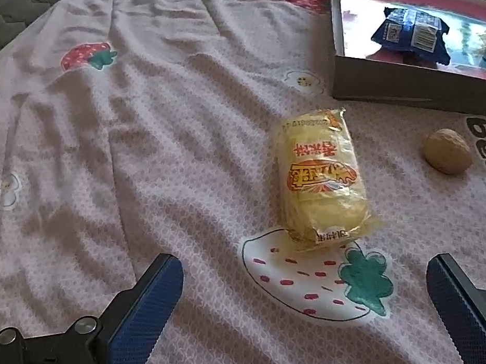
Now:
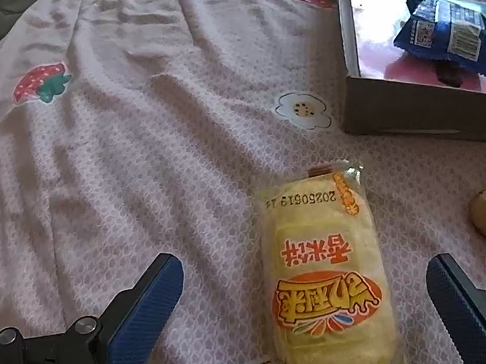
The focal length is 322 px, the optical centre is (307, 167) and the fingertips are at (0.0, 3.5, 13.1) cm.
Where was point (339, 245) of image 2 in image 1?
[329, 147]
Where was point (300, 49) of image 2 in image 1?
[301, 42]
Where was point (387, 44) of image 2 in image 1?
[366, 41]
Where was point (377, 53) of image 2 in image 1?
[359, 48]
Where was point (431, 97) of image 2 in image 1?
[397, 72]
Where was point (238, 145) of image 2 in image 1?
[259, 100]
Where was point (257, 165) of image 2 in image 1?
[273, 113]
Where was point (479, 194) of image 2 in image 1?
[428, 137]
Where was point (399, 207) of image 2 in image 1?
[370, 142]
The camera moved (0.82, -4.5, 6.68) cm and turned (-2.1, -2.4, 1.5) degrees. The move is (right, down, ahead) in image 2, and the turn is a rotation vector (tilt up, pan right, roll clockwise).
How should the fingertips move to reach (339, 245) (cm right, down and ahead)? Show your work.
In image 1: (329, 147)
Lens distortion: small
With the camera's turn undone = (329, 147) rotated by (2.1, 2.4, -1.5) degrees = (342, 134)
Parallax in y = 134 - 245 = -111 px
Pixels from centre = 134 - 167 = -33 px
Depth = (focal length * move down - pixels from centre * move ahead) / parallax = (322 * (-4.5) - (-33) * 6.68) / (-111) = (-1449 - (-220.44)) / (-111) = -1228.56 / (-111) = 11.1 cm
Right of the camera = (x - centre x) * depth / focal length = (339 - 307) * 11.1 / 322 = 1.1 cm
Down from the camera = (y - centre y) * depth / focal length = (245 - 167) * 11.1 / 322 = 2.7 cm
Offset = (right, down, depth) - fingertips = (1.1, 2.7, 11.1) - (0.0, 3.5, 13.1) = (1.1, -0.8, -2.0) cm
Between the fingers? maybe
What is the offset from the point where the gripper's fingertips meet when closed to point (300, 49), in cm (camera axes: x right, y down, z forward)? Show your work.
In image 1: (301, 42)
Lens distortion: too large to triangulate
Depth by eye: about 21.0 cm
Right of the camera: about -0.5 cm
Down from the camera: about -8.2 cm
Offset = (right, down, depth) - fingertips = (-0.5, -8.2, 21.0) - (0.0, 3.5, 13.1) = (-0.5, -11.7, 7.9) cm
Between the fingers? no
